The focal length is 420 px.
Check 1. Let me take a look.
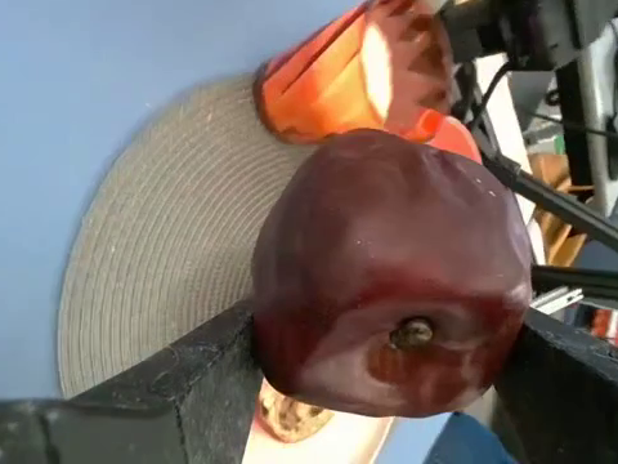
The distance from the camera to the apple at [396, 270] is 7.0 centimetres.
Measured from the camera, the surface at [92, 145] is 23.8 centimetres away.
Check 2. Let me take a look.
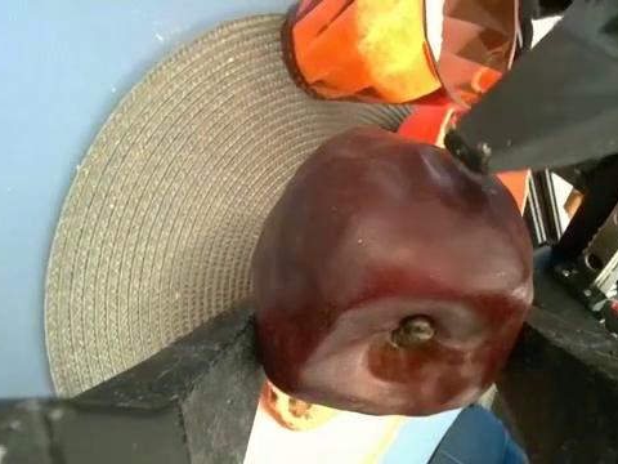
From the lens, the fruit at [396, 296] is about 7.2 centimetres away.
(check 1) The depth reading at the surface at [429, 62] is 26.3 centimetres.
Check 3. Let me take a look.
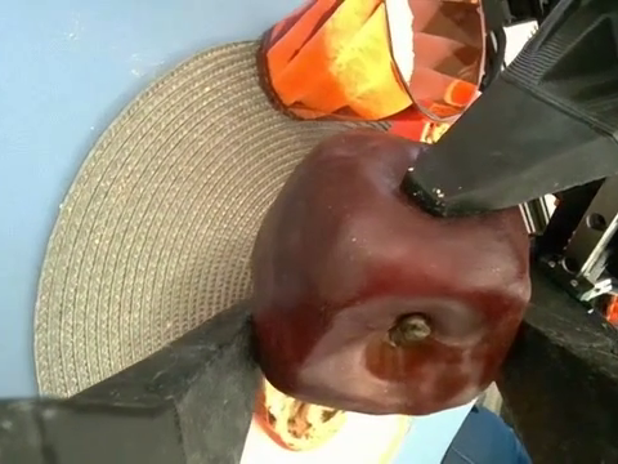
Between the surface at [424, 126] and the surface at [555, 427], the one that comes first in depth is the surface at [555, 427].
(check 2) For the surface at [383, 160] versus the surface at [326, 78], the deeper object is the surface at [326, 78].
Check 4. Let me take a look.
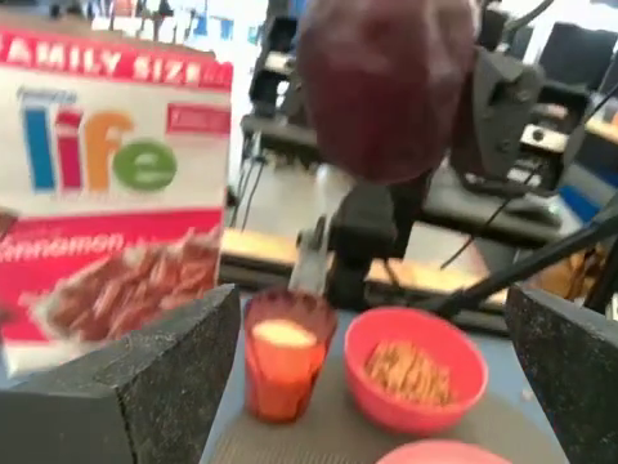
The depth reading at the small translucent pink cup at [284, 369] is 36.7 centimetres.
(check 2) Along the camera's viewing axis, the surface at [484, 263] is 7.2 centimetres out.
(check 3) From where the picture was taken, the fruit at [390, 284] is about 7.1 centimetres away.
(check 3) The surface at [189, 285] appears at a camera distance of 24.8 centimetres.
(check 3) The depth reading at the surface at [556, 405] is 6.9 centimetres.
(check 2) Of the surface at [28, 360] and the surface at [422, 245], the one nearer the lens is the surface at [422, 245].
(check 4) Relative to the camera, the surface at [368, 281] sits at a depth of 63.1 centimetres.
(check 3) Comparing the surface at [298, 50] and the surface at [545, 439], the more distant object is the surface at [298, 50].
